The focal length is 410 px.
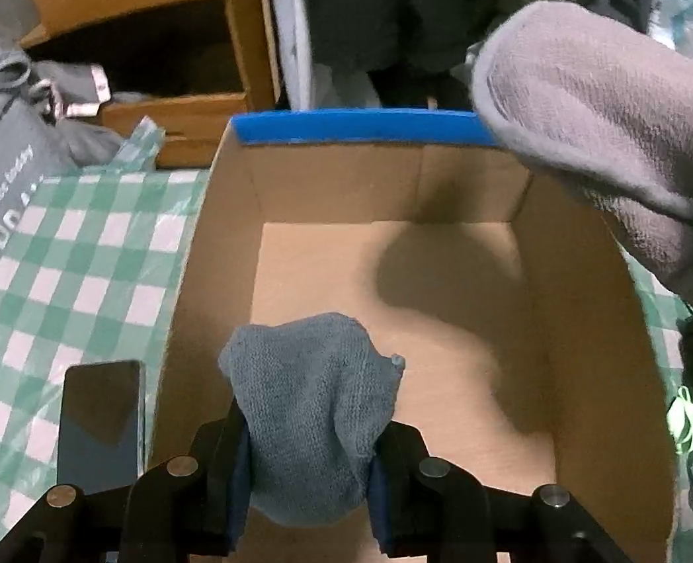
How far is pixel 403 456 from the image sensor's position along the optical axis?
85mm

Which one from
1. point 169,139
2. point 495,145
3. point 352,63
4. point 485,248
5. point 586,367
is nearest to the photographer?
point 586,367

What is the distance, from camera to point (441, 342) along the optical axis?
0.28 metres

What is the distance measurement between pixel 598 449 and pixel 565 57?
199mm

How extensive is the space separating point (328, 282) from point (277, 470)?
22.3cm

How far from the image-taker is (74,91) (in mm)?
644

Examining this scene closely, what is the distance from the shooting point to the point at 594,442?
0.623ft

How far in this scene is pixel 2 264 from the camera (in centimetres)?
30.7

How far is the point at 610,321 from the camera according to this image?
0.19m

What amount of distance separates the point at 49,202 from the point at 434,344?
1.350 ft

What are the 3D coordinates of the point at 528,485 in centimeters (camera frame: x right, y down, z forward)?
(12.3, 13.2, 22.3)

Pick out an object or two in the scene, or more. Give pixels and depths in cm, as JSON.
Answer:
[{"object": "open cardboard box", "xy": [440, 316], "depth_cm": 28.9}, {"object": "blue-grey knitted sock", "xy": [311, 415], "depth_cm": 9.1}, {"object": "dark phone", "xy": [101, 422], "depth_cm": 25.0}, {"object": "green-and-white checked cloth", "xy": [55, 290], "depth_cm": 30.6}, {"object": "grey fleece sock", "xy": [631, 157], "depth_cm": 8.6}]

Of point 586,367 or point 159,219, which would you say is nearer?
point 586,367

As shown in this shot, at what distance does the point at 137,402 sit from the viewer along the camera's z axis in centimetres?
26.2

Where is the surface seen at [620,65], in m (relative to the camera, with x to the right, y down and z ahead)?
(0.082, -0.062, 0.086)

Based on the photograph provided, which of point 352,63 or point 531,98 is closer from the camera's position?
point 531,98

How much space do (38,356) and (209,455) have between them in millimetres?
307

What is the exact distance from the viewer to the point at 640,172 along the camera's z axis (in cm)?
8.5
